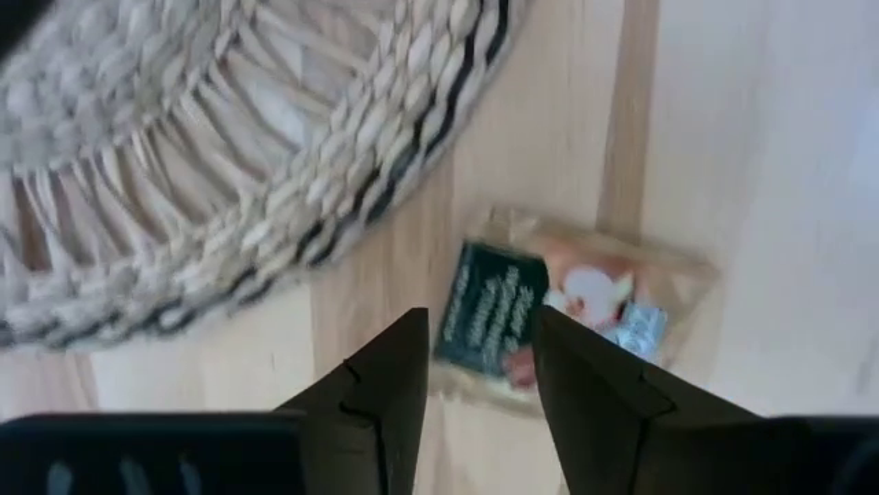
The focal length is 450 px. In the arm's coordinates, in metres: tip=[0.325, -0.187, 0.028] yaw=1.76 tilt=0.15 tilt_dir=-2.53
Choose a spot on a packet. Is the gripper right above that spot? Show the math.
Packet: at (536, 261)
Where the gripper would land: (480, 288)
Error right in the picture ≈ 0.017 m
Error up in the picture ≈ 0.009 m
Picture right, in the arm's axes = (cos(yaw), sin(yaw)) = (cos(1.76), sin(1.76)) = (-0.188, 0.982)
Picture up, in the arm's axes = (-sin(yaw), cos(yaw)) = (-0.982, -0.188)
Move = error right × picture right + error up × picture up = 0.017 × (-0.188, 0.982) + 0.009 × (-0.982, -0.188) = (-0.012, 0.015) m
Goal = tip + move = (0.325, -0.187) + (-0.012, 0.015) = (0.313, -0.172) m
Distance to move = √((-0.012)² + 0.015²) = 0.019 m
Lined up (within 0.02 m)? 0.019 < 0.02, so yes
